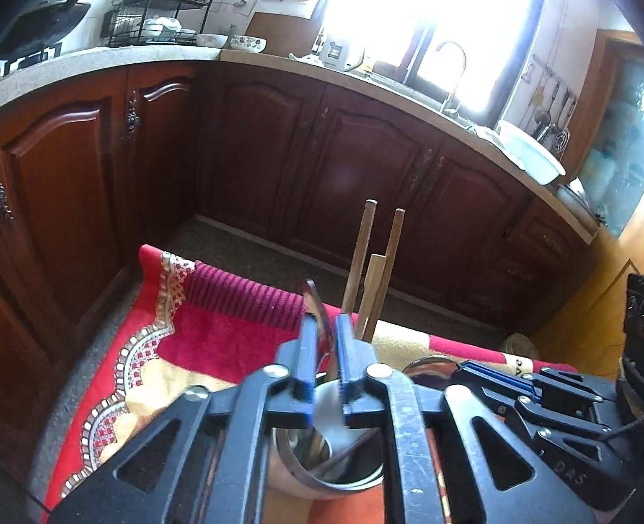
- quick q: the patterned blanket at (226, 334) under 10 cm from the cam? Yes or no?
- no
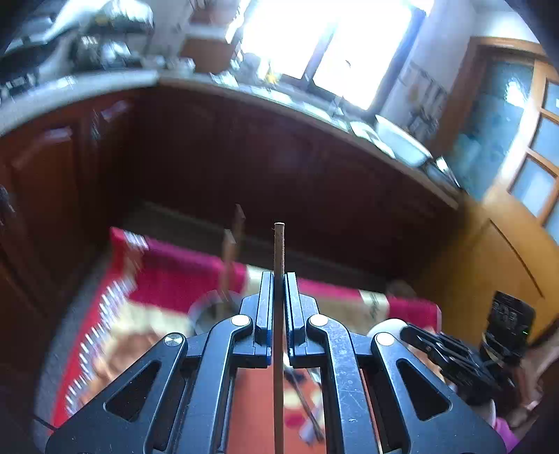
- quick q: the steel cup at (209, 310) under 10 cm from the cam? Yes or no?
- no
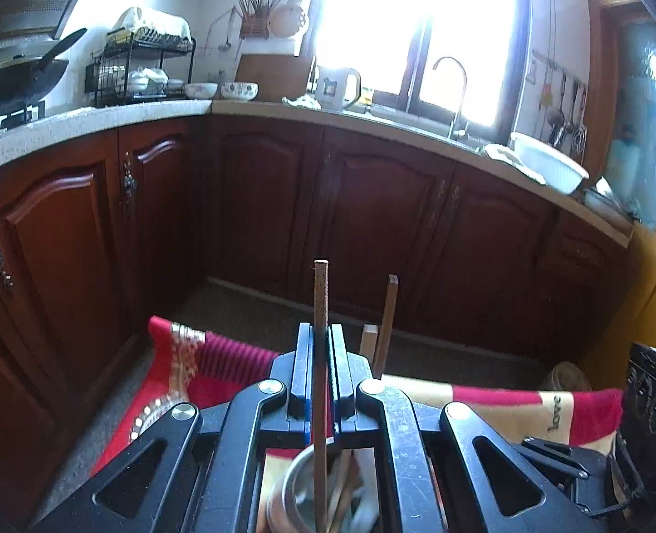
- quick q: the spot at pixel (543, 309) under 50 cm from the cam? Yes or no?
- no
